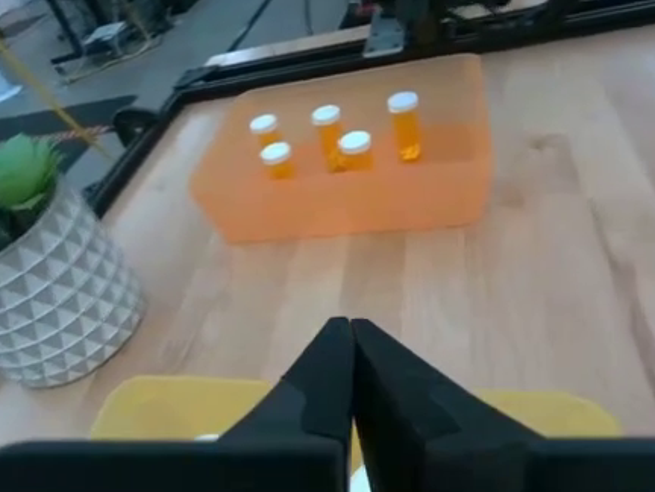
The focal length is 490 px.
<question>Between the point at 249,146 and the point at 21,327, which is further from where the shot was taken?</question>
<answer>The point at 249,146</answer>
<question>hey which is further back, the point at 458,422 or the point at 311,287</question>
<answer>The point at 311,287</answer>
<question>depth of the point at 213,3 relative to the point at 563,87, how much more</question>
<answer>422.5 cm</answer>
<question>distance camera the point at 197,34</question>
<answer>409.2 cm</answer>
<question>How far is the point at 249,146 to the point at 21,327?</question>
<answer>28.4 cm</answer>
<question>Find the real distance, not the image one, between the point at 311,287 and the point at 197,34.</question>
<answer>425.5 cm</answer>
